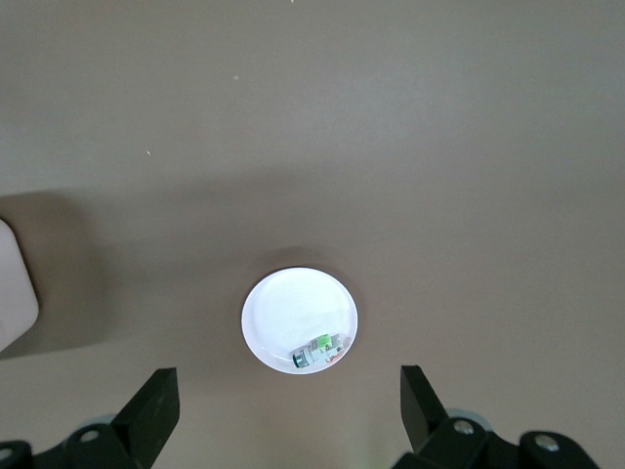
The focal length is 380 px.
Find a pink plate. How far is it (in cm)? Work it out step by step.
Pixel: (299, 319)
Edges: (241, 320), (357, 320)
Size in the image = 357 − 241 = 116 px
Actual size ≈ 18.6 cm
Distance from the camera = focal length × actual size / size in the image = 380 × 18.6 / 116 = 60.9 cm
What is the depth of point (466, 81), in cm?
54.1
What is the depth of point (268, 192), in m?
0.571
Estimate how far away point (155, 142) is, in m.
0.550
